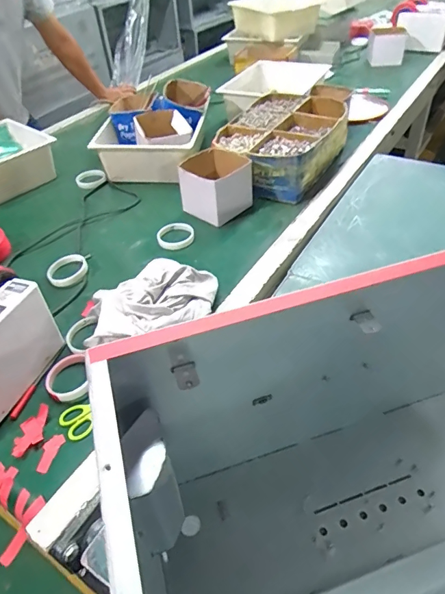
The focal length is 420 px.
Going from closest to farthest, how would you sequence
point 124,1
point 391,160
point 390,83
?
point 391,160 → point 390,83 → point 124,1

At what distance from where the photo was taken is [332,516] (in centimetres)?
53.5

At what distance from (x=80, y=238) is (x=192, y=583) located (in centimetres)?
74.8

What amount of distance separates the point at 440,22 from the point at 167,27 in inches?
52.63

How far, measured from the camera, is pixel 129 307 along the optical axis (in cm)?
73.4

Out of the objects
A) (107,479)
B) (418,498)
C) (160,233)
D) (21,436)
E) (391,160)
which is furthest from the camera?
(391,160)

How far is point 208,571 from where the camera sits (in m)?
0.50

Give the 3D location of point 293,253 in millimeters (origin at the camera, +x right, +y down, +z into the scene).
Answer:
(153, -95, 911)

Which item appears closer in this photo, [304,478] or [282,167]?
[304,478]

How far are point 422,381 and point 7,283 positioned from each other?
0.64 m

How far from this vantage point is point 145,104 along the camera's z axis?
52.11 inches

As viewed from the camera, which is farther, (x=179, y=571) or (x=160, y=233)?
(x=160, y=233)

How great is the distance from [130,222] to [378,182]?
2.172ft

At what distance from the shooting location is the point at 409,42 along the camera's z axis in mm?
1753

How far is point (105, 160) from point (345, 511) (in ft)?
3.16

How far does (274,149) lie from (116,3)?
4.845ft

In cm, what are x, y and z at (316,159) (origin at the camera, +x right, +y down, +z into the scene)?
(24.1, -35.3, 107.5)

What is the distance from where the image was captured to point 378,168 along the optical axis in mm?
1174

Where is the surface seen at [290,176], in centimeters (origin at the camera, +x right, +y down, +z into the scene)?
(16.1, -28.6, 99.5)

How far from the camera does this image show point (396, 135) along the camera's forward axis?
141.4cm

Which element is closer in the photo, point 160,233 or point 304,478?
point 304,478

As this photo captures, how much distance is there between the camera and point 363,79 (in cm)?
183.4

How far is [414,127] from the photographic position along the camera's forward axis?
1747 mm
